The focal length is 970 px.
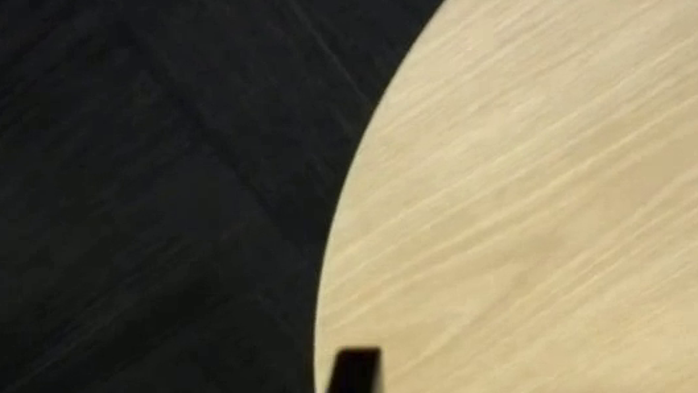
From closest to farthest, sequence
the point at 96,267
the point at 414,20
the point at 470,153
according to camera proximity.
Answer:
the point at 470,153
the point at 414,20
the point at 96,267

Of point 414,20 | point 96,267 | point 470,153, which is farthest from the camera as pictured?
point 96,267

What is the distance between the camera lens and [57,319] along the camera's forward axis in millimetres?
1671

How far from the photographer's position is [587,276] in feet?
2.09

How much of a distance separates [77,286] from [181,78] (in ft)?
1.35

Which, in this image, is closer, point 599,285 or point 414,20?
point 599,285

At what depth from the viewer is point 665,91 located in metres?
0.59

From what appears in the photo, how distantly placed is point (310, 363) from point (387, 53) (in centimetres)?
53.8

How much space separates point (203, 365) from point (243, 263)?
0.21 meters

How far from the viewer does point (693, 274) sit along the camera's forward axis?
2.042ft

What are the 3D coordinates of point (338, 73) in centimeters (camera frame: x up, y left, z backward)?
(17.8, 1.2, -144.2)

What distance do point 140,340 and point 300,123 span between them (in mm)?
482

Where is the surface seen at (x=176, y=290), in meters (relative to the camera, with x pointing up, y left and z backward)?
(-0.156, 0.279, -1.615)

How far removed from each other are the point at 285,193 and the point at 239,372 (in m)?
0.34

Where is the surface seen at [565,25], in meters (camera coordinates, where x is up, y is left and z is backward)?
(0.104, -0.132, -0.587)

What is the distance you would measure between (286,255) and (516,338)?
92.2 centimetres

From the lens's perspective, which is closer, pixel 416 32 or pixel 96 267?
pixel 416 32

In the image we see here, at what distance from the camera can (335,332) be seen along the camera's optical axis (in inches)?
27.13

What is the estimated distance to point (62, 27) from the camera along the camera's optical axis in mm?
1477

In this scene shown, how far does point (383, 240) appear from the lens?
65.8 centimetres

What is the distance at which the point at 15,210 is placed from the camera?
160.9cm

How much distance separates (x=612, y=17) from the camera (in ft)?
1.90
